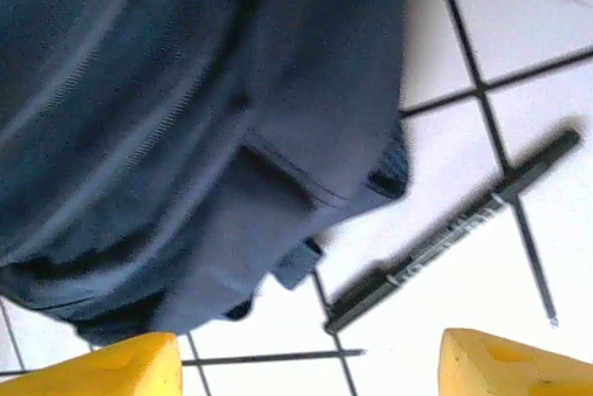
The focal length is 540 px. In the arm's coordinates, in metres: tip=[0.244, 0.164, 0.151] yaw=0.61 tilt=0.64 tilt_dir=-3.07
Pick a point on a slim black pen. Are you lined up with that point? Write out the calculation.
Slim black pen: at (454, 229)
Spot straight below the gripper: (496, 203)
Offset right in the picture ≈ -0.017 m
Offset up in the picture ≈ -0.012 m
Picture right, in the arm's axes = (cos(yaw), sin(yaw)) = (cos(0.61), sin(0.61)) = (0.820, 0.573)
Picture up, in the arm's axes = (-sin(yaw), cos(yaw)) = (-0.573, 0.820)
Move = offset right × picture right + offset up × picture up = -0.017 × (0.820, 0.573) + (-0.012) × (-0.573, 0.820) = (-0.007, -0.020) m
New position = tip + move = (0.244, 0.164) + (-0.007, -0.020) = (0.237, 0.144) m
Length of the move = √((-0.007)² + (-0.020)²) = 0.021 m
Lined up (within 0.02 m)? 0.021 ≥ 0.02, so no
